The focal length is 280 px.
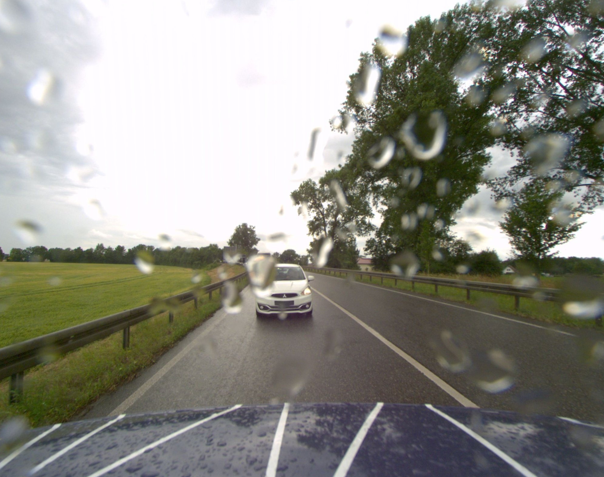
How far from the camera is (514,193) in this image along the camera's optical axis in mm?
30685

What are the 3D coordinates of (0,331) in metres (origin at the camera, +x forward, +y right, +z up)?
(10.20, -12.24, -3.76)

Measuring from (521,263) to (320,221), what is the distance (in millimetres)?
45859

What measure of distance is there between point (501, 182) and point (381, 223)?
78.0ft

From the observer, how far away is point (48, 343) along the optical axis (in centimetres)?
788

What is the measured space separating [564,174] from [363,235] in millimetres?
38974

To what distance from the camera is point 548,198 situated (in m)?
16.3

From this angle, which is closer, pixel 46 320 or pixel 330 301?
pixel 330 301

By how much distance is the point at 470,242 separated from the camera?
163ft

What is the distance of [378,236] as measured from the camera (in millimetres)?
63223

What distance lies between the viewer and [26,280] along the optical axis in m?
35.7

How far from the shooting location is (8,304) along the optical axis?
16782 millimetres

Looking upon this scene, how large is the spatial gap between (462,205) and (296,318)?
49.5 m

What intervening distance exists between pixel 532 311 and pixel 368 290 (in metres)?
7.10

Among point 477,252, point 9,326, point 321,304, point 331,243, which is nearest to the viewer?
point 321,304

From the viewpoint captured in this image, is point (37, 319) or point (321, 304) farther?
point (37, 319)

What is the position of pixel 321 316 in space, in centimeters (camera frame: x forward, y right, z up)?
(823, 57, -238)

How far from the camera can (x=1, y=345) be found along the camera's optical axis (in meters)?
8.28

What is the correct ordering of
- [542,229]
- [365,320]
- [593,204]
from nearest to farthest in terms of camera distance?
[365,320] < [542,229] < [593,204]

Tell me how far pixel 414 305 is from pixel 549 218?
38.3ft

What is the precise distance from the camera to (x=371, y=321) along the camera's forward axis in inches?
292

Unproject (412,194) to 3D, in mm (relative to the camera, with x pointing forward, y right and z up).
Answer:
(33682, 12895, 4981)
